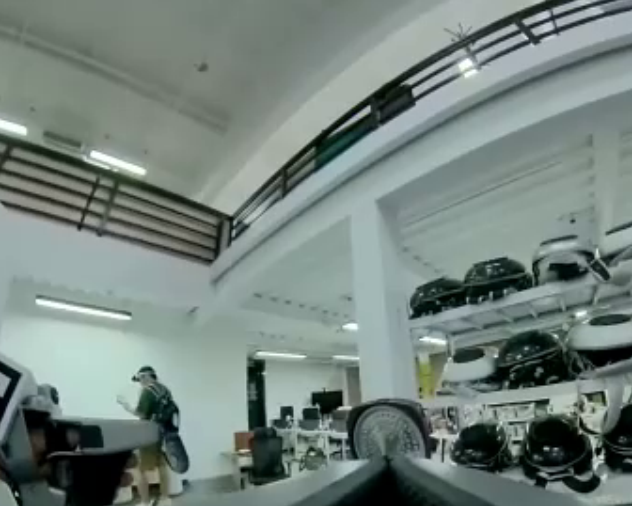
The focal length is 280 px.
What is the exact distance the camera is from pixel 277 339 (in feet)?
19.664

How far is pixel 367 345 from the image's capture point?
4.733 feet

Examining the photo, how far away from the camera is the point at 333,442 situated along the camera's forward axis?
17.662 feet

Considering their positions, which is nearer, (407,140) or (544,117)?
(544,117)

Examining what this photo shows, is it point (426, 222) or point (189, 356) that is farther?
point (189, 356)

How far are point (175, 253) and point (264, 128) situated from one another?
2.245 meters

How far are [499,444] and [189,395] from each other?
170.59 inches

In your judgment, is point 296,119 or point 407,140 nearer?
point 407,140

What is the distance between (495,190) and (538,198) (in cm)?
43.8

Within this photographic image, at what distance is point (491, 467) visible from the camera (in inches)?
36.88

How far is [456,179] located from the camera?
1.564 metres

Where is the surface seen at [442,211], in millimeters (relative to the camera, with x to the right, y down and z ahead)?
(1034, -380, 2253)

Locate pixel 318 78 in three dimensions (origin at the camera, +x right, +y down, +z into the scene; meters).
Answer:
(-0.045, -2.335, 3.739)

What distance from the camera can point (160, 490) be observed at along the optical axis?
8.071ft

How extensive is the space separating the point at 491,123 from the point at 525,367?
4.100 ft

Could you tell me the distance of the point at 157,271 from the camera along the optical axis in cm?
335.7

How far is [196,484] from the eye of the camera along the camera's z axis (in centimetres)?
336.6

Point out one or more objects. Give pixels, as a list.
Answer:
- cooker lid (388,429)
